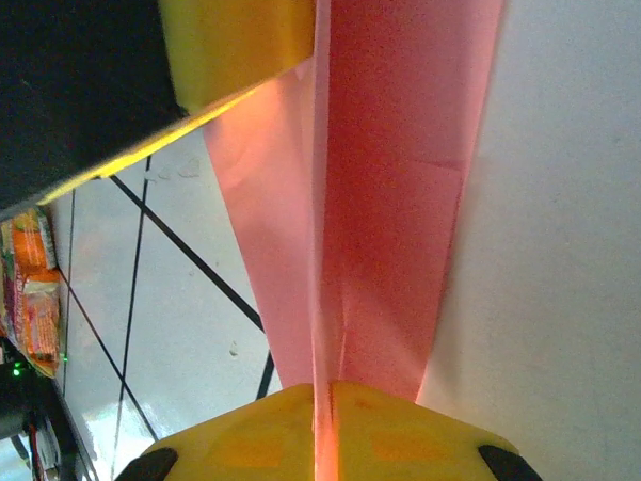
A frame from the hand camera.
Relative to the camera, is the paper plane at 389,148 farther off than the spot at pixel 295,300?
no
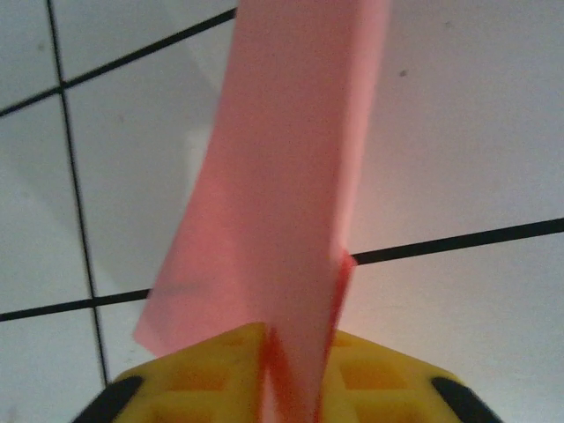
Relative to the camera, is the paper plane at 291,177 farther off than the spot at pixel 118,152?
no
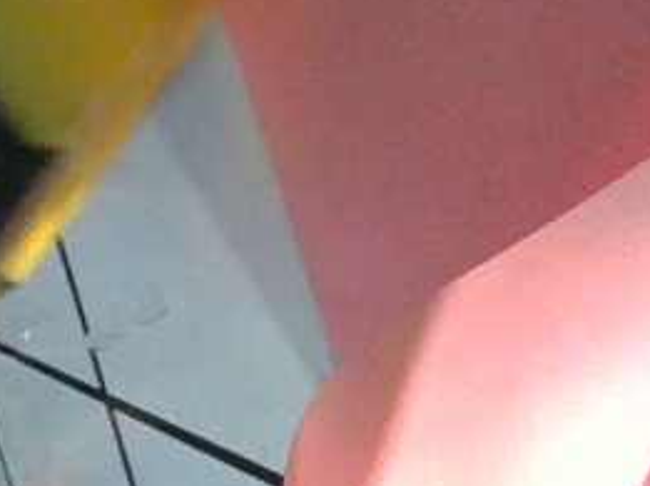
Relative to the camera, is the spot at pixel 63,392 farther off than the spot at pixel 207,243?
yes
